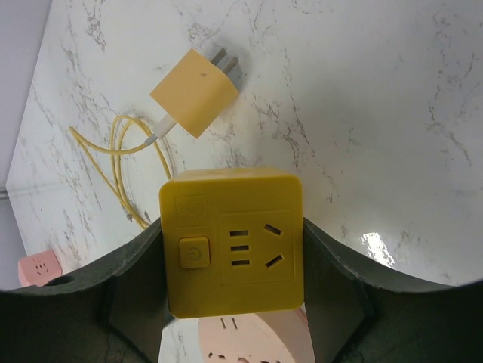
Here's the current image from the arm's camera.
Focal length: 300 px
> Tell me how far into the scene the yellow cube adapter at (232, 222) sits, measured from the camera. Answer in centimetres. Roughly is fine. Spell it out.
twelve centimetres
